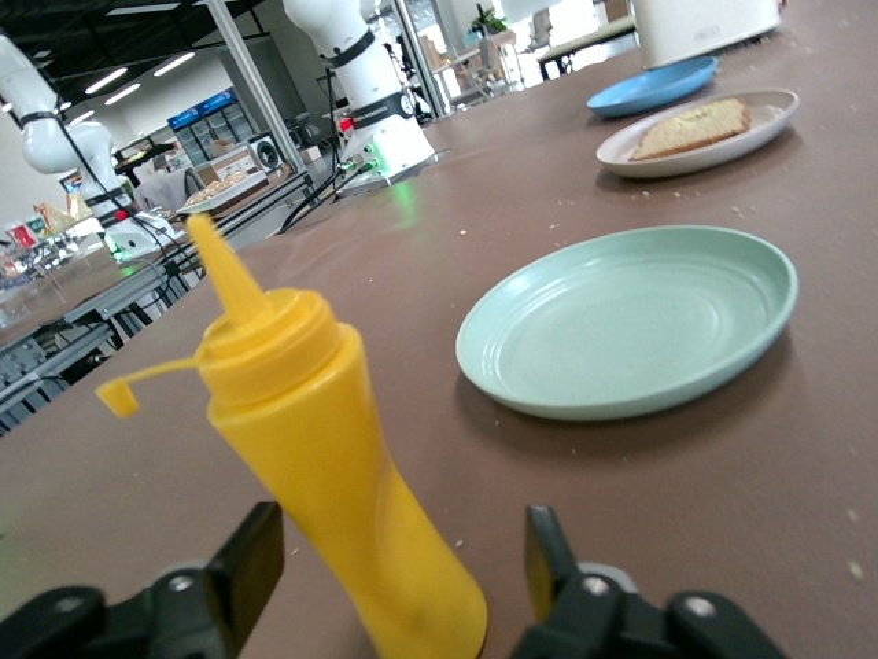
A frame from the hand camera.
Q: To reach where the plate at 626,323 sits, must the yellow squeeze bottle move closer to the camera or farther from the camera?
A: farther
Q: The yellow squeeze bottle stays where it is. Does the plate at 626,323 need to be moved left or right to reach it?
A: left
Q: up or down in the image to move the gripper away from the plate at 626,323?
A: down
Q: Approaching the yellow squeeze bottle: gripper up or down in frame?
A: up
